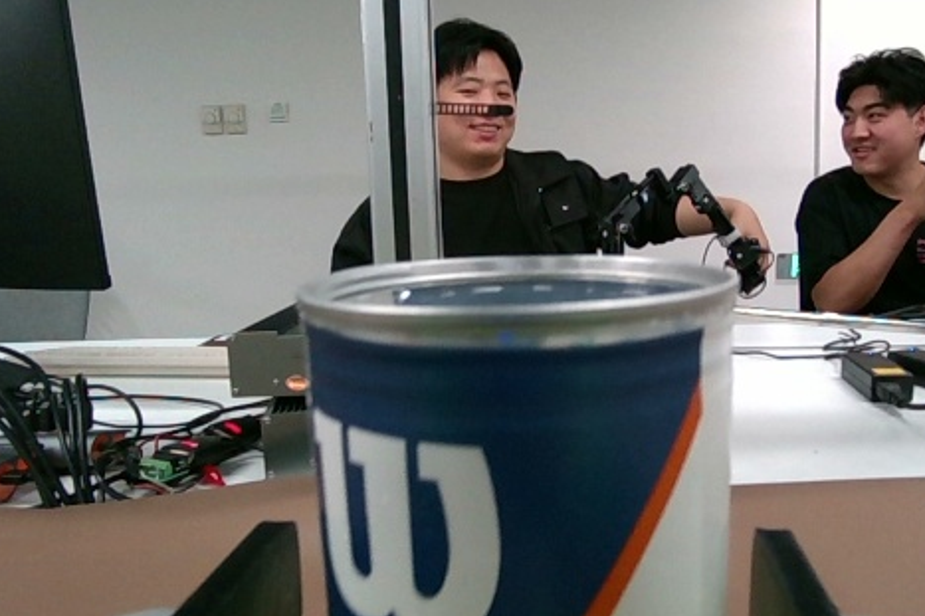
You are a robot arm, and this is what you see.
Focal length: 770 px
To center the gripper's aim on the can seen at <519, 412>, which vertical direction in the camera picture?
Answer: up
